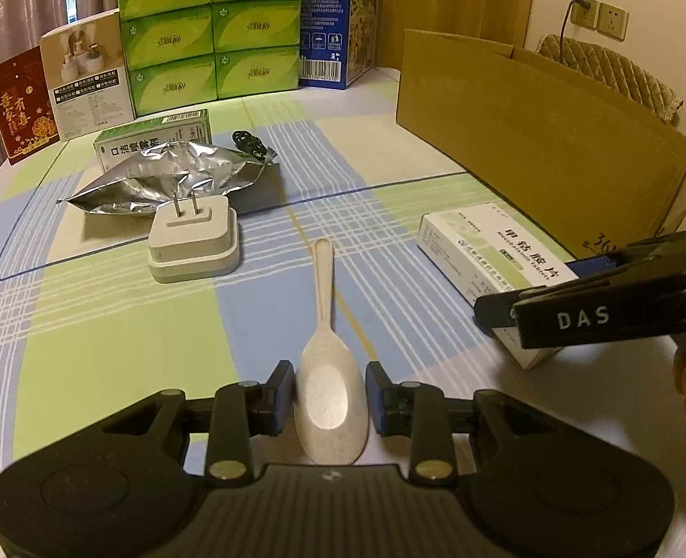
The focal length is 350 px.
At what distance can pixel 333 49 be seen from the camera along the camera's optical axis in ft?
1.58

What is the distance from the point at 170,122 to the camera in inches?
10.92

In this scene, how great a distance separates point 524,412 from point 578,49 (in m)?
0.96

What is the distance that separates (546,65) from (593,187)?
296 millimetres

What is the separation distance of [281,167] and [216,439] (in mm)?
295

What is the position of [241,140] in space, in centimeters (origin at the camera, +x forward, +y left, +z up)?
(35.2, 10.8, 15.1)

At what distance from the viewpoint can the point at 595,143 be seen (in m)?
0.20

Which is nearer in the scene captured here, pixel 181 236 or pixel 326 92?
pixel 181 236

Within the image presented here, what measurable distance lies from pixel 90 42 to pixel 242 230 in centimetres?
40.7

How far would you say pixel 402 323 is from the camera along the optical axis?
0.668 ft

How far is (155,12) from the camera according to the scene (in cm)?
33.2

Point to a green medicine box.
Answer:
[155,141]

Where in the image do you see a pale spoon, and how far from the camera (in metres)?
(327, 361), 0.160 metres

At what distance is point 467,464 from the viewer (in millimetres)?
142

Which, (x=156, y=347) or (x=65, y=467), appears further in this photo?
(x=156, y=347)

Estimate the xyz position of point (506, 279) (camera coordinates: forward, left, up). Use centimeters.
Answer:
(19.6, -9.7, 0.0)

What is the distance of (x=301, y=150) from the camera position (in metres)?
0.36

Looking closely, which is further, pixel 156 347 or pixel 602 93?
pixel 602 93

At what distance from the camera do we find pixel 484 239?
221 mm
